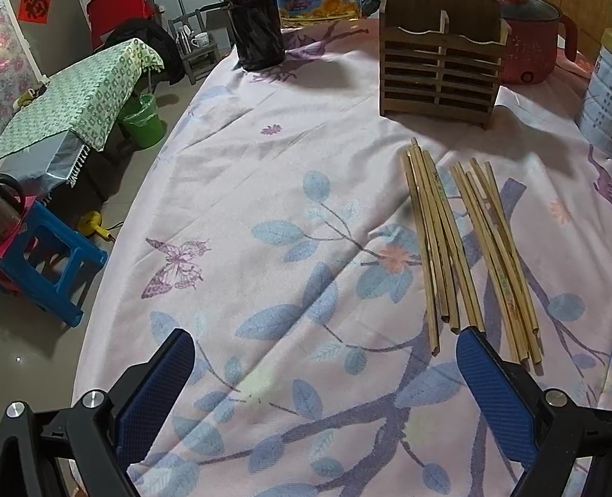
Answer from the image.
Operator: Does the spot at (536,472) or the spot at (160,132) sit farther from the camera?
Robot: the spot at (160,132)
Operator: Depth reading at the spot at (501,22) in centimetres?
Robot: ~24.0 cm
Operator: Find the distance between the spot at (166,103) and the spot at (135,166). In centimetres, please.
Robot: ~65.1 cm
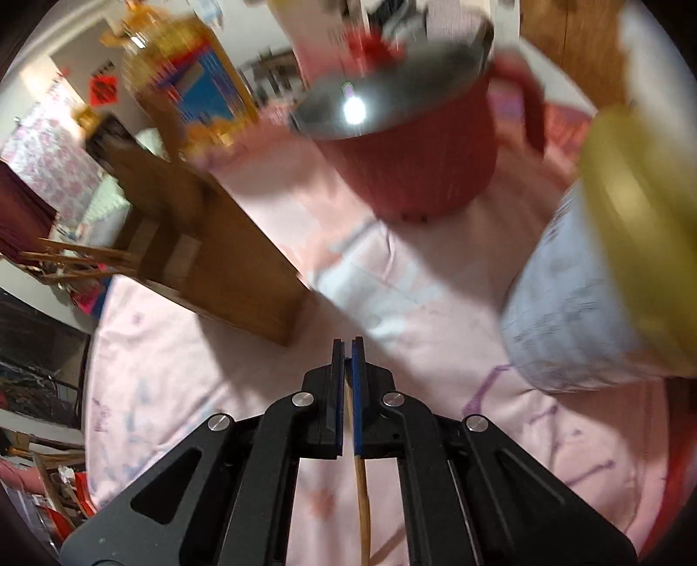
Operator: Does the spot at (440,410) or the spot at (409,114) sit farther from the camera?
Robot: the spot at (440,410)
Operator: Depth reading at the spot at (314,229) in centimetres?
Robot: ~27.2 cm
Operator: Find the distance between the spot at (331,308) and the spot at (440,410). In centimetres, please.
Robot: ~12.4 cm
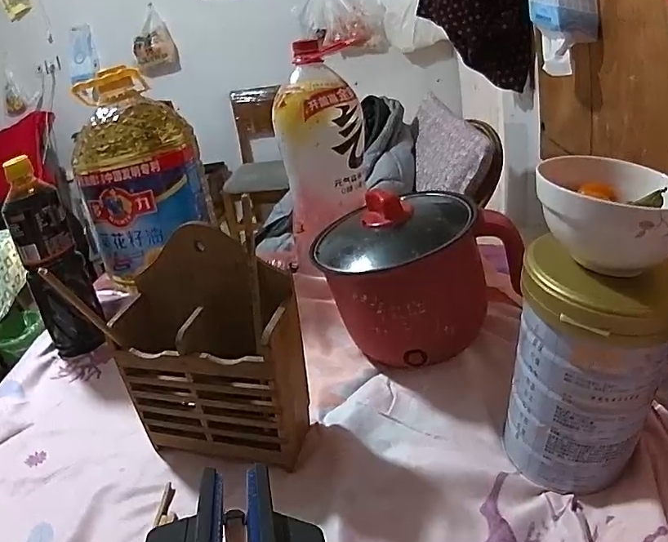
Operator: Does the spot at (273,477) or the spot at (51,150) sit farther from the camera?
Robot: the spot at (51,150)
Operator: Depth reading at the spot at (223,171) in centimetres?
Robot: ~253.4 cm
Operator: Find the distance between the spot at (400,356) and the spot at (223,171). In centimetres, please.
Robot: ~223.4 cm
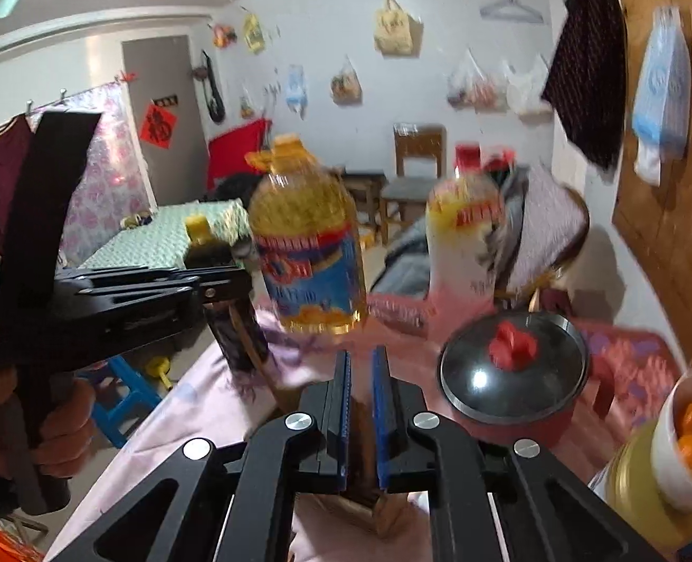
Operator: Does the spot at (372,199) or the spot at (544,91) sit farther from the camera?
Robot: the spot at (372,199)
Operator: Depth reading at the spot at (270,257) in centimetres?
Robot: ~46.0 cm
Operator: Find the distance between the spot at (544,91) and the spot at (372,199). In centimetres, please.
Robot: ~160.2 cm
